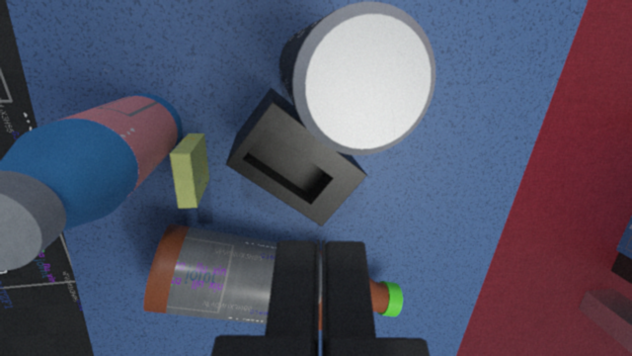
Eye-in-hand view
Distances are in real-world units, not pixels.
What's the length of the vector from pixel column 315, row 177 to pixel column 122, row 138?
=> 11.2 cm
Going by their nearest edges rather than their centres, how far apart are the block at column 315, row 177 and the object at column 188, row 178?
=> 2.3 cm
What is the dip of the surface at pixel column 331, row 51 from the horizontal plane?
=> 0 degrees
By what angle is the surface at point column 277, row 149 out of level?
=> 0 degrees
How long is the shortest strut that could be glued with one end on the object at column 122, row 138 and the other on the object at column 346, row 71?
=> 8.0 cm
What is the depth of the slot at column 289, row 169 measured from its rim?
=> 1.8 cm
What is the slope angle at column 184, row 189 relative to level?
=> 0 degrees
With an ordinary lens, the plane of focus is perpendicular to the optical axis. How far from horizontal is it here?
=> 24 degrees
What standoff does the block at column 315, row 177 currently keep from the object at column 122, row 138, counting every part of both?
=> 3.9 cm
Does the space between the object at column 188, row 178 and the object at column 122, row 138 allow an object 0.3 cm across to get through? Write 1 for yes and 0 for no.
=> 1
